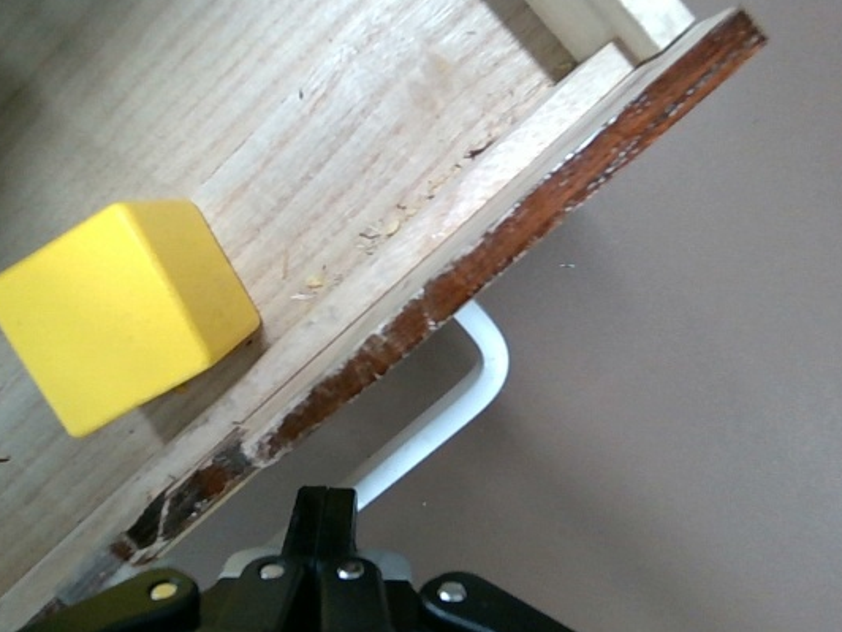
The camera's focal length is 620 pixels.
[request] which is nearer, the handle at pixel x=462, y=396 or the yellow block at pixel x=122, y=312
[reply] the yellow block
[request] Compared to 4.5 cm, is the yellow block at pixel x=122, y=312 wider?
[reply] yes
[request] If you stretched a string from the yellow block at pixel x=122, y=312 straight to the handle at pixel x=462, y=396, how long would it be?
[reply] about 11.7 cm
